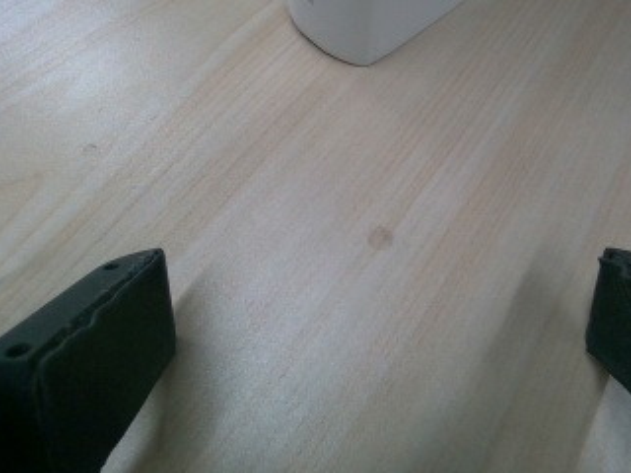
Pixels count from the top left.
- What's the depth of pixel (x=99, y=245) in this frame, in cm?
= 10.9
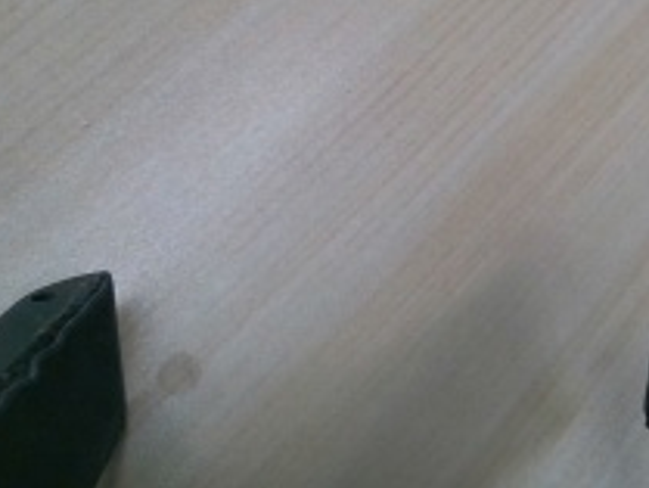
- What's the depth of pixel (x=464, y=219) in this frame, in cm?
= 11.8
